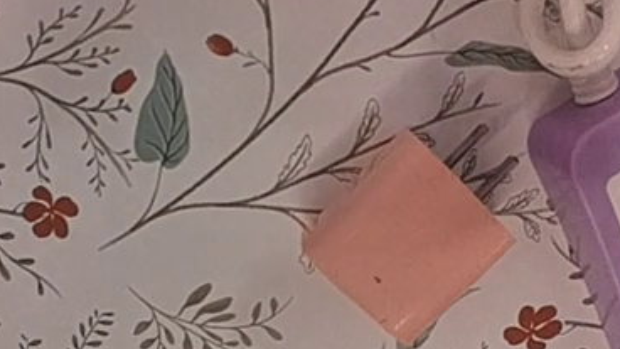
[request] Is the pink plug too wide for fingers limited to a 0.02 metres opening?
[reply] yes
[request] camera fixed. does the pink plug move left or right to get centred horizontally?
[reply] left
